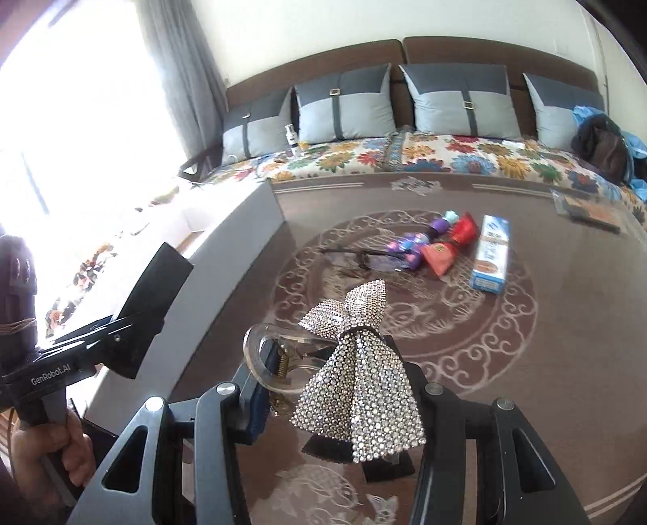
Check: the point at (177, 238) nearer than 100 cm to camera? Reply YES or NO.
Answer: YES
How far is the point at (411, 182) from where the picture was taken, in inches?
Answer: 19.7
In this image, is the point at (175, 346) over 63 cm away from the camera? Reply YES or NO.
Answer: NO
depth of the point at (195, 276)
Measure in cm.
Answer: 30.8
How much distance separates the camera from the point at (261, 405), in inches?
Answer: 3.0
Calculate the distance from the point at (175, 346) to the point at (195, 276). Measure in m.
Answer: 0.100
